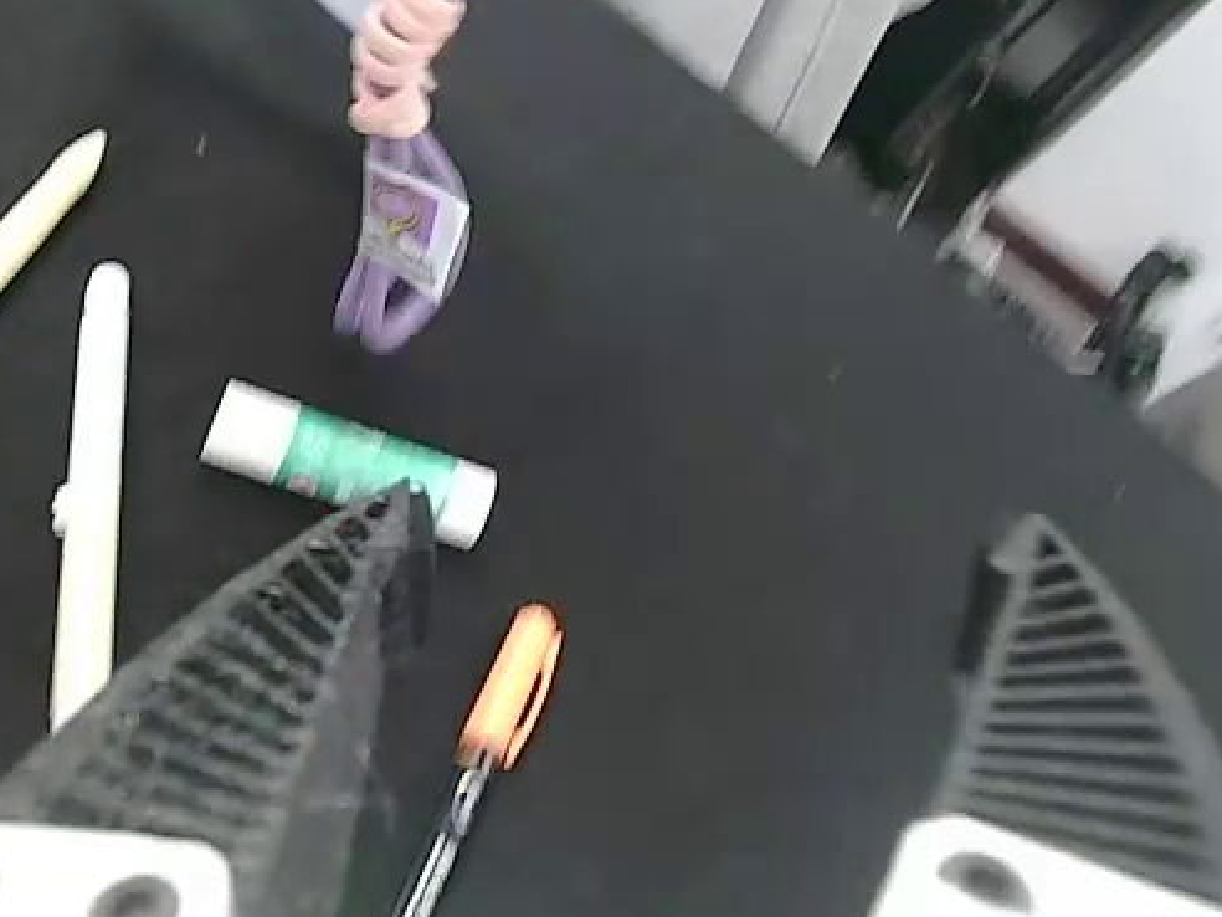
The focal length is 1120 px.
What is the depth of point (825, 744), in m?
0.331
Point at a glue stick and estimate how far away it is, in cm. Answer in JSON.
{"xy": [351, 460], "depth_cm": 30.6}
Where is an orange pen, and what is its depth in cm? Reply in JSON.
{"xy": [505, 694], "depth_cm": 29.3}
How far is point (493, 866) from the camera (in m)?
0.277
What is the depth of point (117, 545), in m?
0.286
